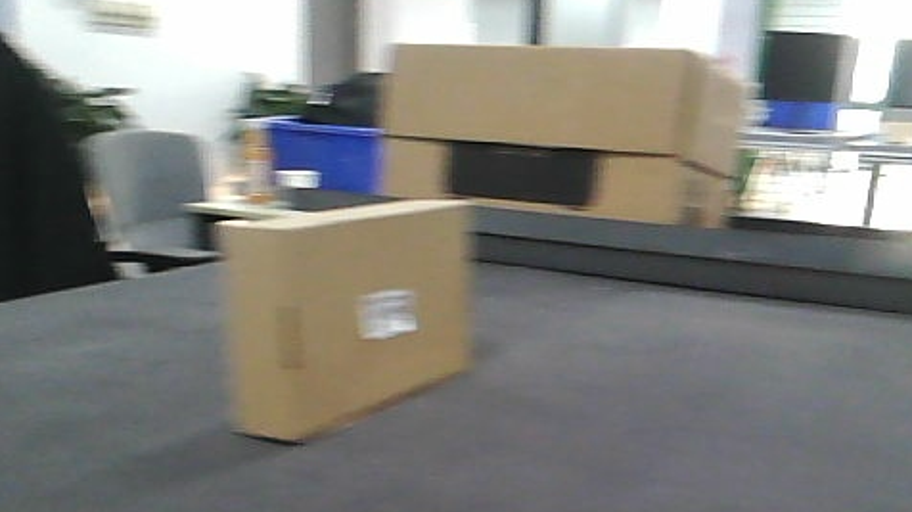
distance camera the box at (347, 300)
[A] 3040 millimetres
[B] 1403 millimetres
[C] 648 millimetres
[D] 6588 millimetres
Answer: [C]
How much is the width of the box at (347, 300)?
[A] 148 millimetres
[B] 225 millimetres
Answer: [A]
